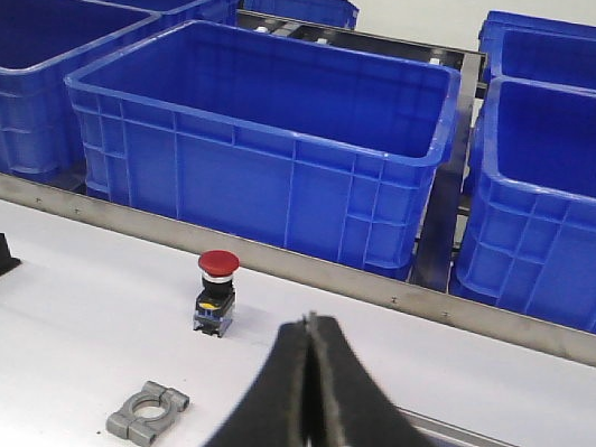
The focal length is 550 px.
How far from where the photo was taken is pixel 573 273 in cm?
54.9

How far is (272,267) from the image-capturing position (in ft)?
2.130

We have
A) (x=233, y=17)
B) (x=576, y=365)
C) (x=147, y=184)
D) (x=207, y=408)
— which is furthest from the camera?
(x=233, y=17)

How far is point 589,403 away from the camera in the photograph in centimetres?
52.5

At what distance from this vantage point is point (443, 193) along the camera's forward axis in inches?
30.92

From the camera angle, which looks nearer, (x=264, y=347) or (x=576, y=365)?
(x=264, y=347)

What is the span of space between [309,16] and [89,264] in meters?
1.749

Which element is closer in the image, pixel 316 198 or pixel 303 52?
pixel 316 198

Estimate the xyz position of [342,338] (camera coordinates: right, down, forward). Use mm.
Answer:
(8, 21, 101)

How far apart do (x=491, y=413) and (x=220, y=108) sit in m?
0.629

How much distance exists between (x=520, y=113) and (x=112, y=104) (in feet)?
1.801

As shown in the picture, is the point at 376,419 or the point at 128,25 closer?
the point at 376,419

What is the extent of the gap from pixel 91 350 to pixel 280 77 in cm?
52.2

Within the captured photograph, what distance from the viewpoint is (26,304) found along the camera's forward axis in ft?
1.790

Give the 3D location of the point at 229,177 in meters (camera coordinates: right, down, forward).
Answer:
(-0.077, -0.052, 0.619)

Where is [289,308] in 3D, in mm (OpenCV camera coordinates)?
(-9, 91, 594)

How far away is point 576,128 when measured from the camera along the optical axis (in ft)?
2.526

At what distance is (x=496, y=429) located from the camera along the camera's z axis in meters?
0.479

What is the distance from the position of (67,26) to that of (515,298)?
81.8 cm

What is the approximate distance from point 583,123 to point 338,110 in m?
0.345

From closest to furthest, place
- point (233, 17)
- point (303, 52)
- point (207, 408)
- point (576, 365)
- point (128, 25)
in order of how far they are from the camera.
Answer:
1. point (207, 408)
2. point (576, 365)
3. point (303, 52)
4. point (128, 25)
5. point (233, 17)

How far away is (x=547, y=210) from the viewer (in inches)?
20.48

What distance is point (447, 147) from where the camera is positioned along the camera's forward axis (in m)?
0.607
